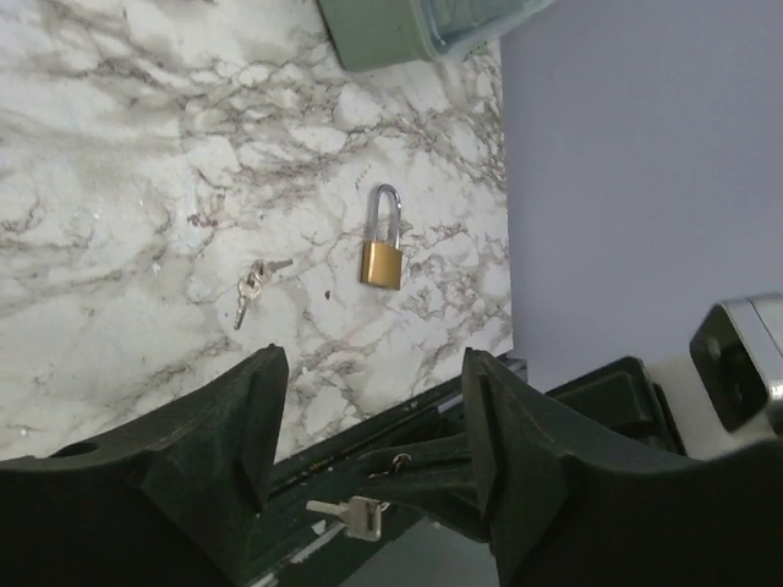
- vertically in the picture, does the brass padlock go down or up to reach the small silver key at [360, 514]?
= down
- With respect to the camera, is the small silver key moved farther or closer when it's brought to the brass padlock?
= farther
